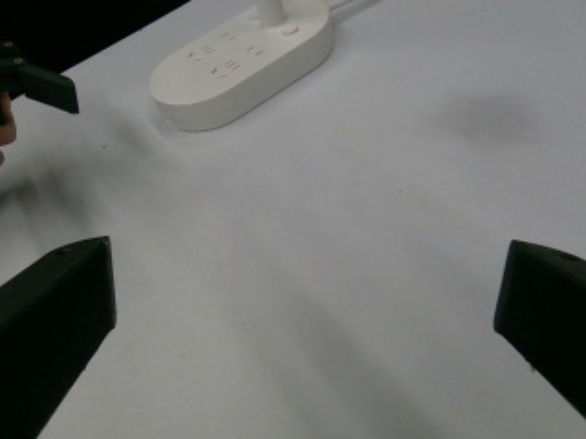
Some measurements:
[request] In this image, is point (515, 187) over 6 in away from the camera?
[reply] yes
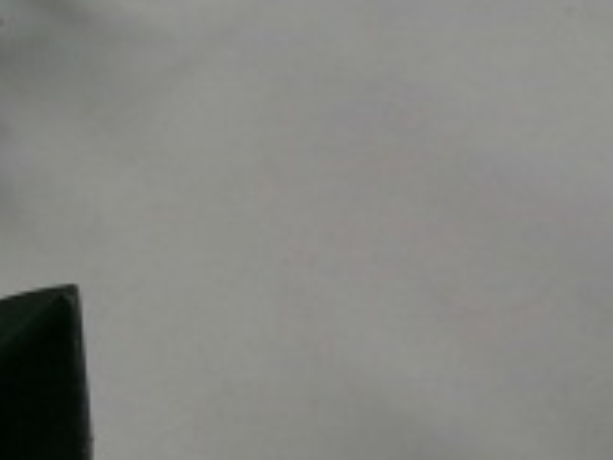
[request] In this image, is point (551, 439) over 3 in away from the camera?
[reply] yes
